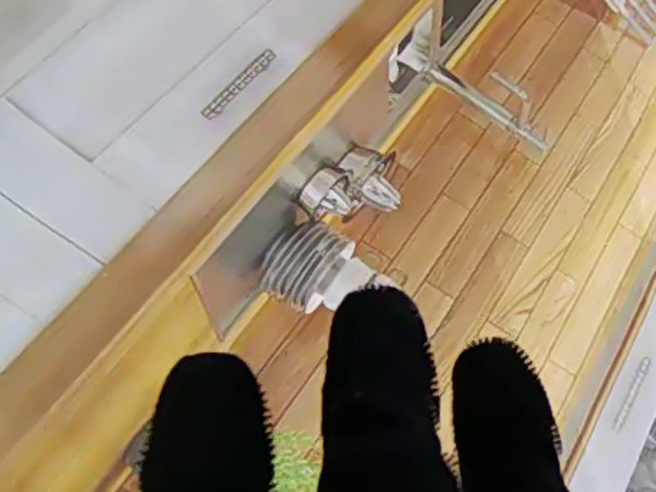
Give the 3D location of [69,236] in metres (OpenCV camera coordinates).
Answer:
(-0.156, -0.004, 0.570)

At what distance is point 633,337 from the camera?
2.156ft

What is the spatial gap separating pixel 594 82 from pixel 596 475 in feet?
1.287

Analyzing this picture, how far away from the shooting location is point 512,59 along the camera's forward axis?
0.740 m

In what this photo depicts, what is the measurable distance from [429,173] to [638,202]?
0.218m

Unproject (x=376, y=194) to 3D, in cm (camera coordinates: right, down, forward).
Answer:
(4.1, -4.0, 64.2)

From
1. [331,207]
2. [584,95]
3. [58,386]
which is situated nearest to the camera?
[58,386]

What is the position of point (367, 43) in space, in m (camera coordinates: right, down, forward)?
(0.038, -0.171, 0.694)

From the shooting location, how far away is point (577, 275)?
665mm

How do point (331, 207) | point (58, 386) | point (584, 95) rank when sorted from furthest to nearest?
point (584, 95) → point (331, 207) → point (58, 386)

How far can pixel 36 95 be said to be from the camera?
0.589 m

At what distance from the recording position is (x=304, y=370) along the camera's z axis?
549 millimetres

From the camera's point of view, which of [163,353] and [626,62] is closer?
[163,353]

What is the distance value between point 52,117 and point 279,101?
154mm

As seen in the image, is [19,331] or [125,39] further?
[125,39]

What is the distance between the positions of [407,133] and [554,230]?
15.3 cm

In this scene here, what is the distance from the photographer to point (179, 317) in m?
0.565

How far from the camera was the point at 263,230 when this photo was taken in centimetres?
60.4

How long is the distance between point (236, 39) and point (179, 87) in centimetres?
6.3

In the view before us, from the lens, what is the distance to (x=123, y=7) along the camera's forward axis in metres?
0.630

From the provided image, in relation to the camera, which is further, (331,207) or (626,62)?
(626,62)

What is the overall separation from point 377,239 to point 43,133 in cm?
22.9

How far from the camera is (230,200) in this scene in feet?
2.003
